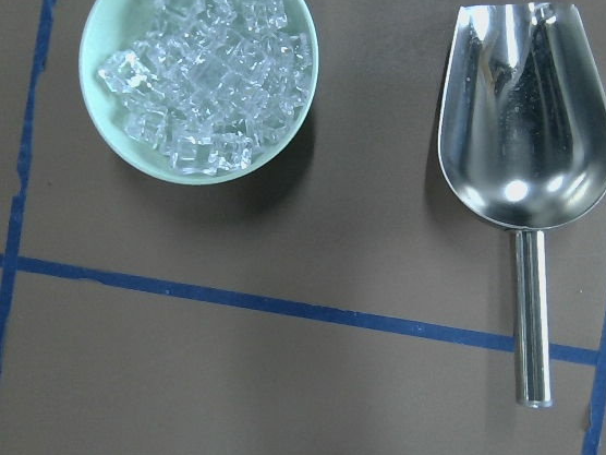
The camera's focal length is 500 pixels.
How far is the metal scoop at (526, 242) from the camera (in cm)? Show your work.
Real size: about 23.9 cm
Edge pixels: (526, 3), (526, 405)
Size in pixels = 405 - 3 = 402 px
Depth = focal length * real size / size in pixels = 500 * 23.9 / 402 = 29.7 cm
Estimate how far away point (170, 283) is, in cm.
34.0
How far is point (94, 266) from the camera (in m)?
0.34
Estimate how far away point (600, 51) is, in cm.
32.1
